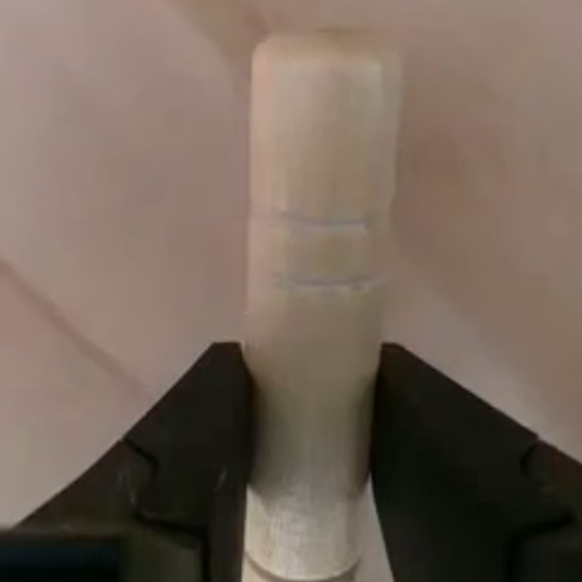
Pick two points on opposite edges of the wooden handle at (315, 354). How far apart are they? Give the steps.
Actual span ≈ 1.6 cm
Edge pixels: (244, 352), (376, 356)
Span in pixels = √((376 − 244)² + (356 − 352)²) = 132 px
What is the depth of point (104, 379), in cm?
12.8
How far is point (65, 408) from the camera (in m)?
0.129
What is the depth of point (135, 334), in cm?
12.7
